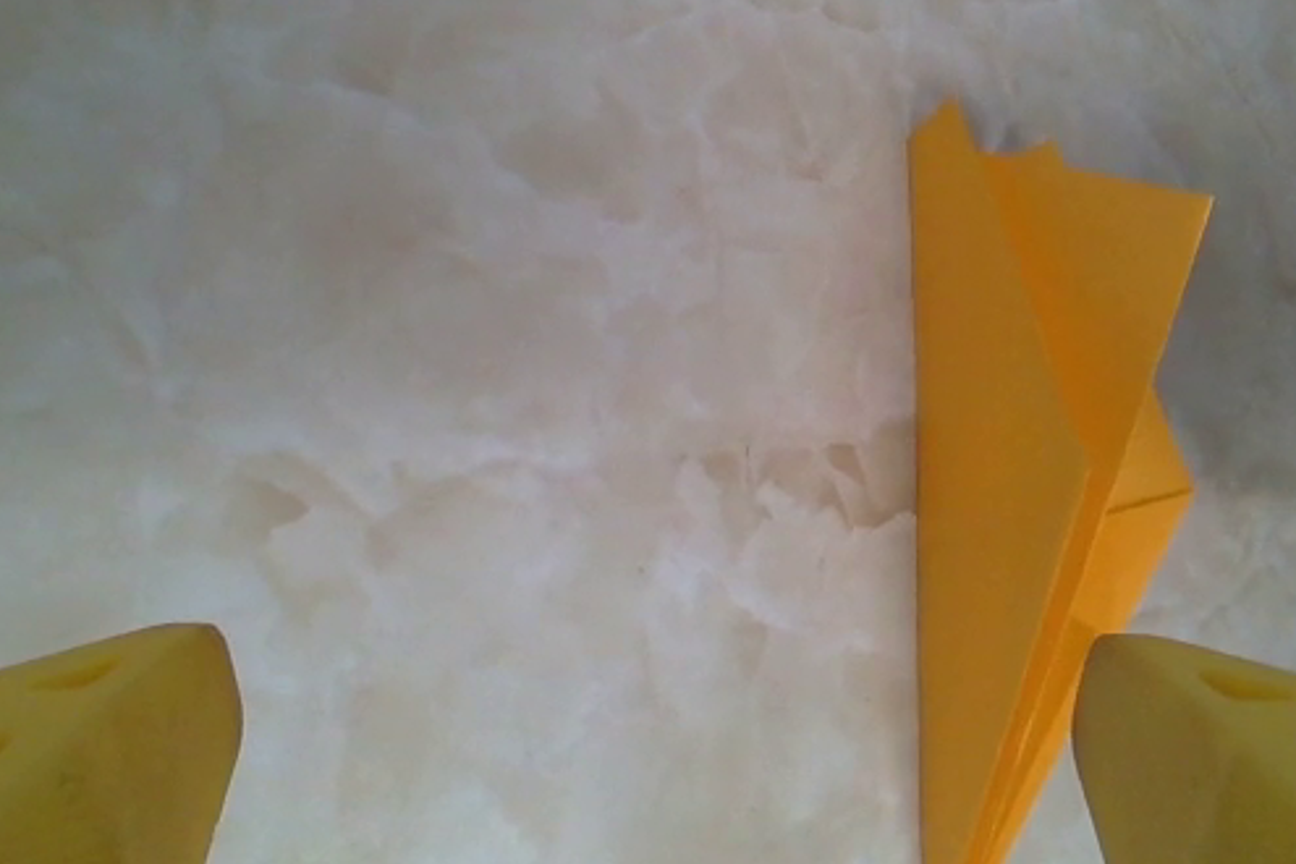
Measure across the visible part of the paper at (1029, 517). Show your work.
Real span ≈ 6.5 cm
Edge pixels: (920, 517), (1179, 517)
Span in the image = 1179 − 920 = 259 px
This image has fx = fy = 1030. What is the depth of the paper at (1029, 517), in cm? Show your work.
Distance = focal length × real span ÷ span in the image = 1030 × 6.5 ÷ 259 = 25.8 cm
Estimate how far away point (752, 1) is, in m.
0.250
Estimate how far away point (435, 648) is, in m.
0.190
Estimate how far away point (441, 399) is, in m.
0.196
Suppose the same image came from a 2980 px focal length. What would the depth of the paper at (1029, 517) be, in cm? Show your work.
Distance = focal length × real span ÷ span in the image = 2980 × 6.5 ÷ 259 = 74.8 cm
